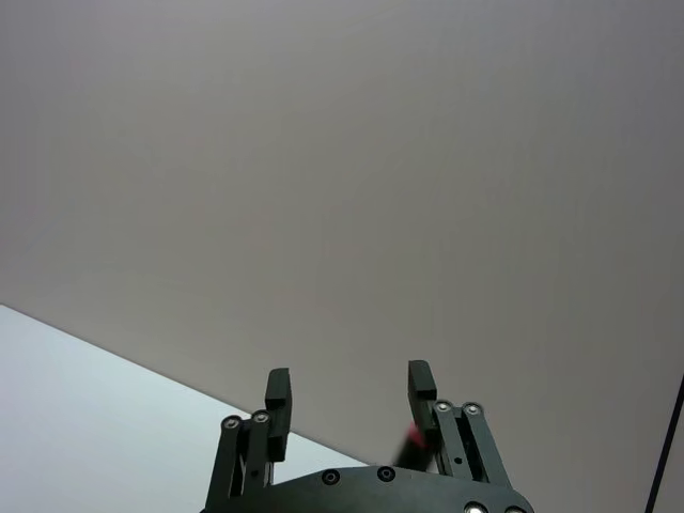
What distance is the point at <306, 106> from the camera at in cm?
43.1cm
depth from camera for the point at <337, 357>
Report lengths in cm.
44.3cm
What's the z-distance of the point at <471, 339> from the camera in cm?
37.9cm
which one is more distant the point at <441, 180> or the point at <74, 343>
The point at <74, 343>
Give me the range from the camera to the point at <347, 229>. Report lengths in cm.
42.4cm
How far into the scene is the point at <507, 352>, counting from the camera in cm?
36.6cm
